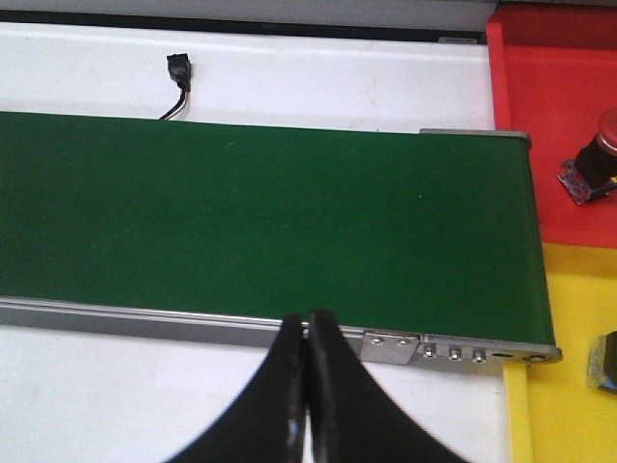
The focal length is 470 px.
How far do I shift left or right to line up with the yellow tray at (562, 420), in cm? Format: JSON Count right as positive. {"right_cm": 16.5}
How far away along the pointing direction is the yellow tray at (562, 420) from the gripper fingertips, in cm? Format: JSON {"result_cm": 15.2}
